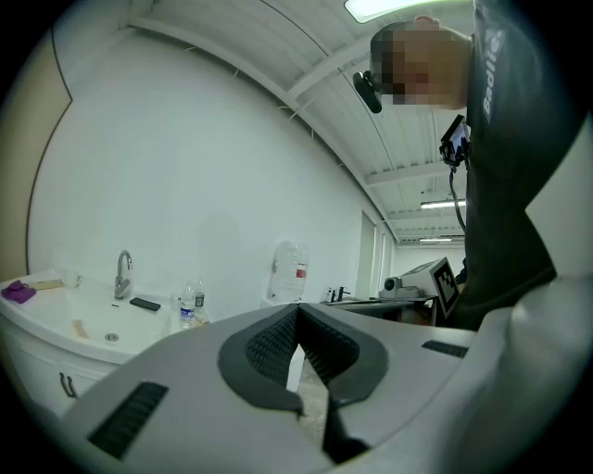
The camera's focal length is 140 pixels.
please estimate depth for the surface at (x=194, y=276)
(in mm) Approximately 712 mm.
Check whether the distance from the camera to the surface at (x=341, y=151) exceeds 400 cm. Nope.
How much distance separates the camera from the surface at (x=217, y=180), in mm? Approximately 825 mm.
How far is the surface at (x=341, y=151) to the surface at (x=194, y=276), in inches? Approximately 84 in.
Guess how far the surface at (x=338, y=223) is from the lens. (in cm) Approximately 188 cm.
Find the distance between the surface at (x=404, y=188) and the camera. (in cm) Approximately 238 cm.
